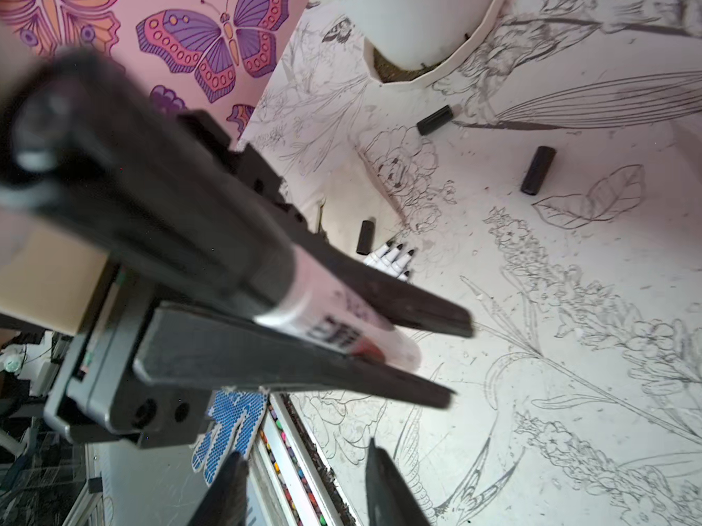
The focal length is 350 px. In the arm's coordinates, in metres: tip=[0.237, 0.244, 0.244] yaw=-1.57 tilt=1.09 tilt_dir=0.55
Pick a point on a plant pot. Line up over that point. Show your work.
Plant pot: at (415, 8)
Where the gripper would land: (532, 440)
Error right in the picture: about 0.004 m
Error up in the picture: about 0.332 m
Picture right, in the arm's axes = (cos(yaw), sin(yaw)) = (cos(-1.57), sin(-1.57)) = (0.001, -1.000)
Picture up, in the arm's axes = (-sin(yaw), cos(yaw)) = (1.000, 0.001)
Move = error right * picture right + error up * picture up = 0.004 * (0.001, -1.000) + 0.332 * (1.000, 0.001) = (0.332, -0.004) m
Goal = tip + move = (0.237, 0.244) + (0.332, -0.004) = (0.569, 0.240) m
Distance to move = sqrt(0.332^2 + (-0.004)^2) = 0.332 m
Lined up to begin with (within 0.02 m)? 0.332 >= 0.02, so no
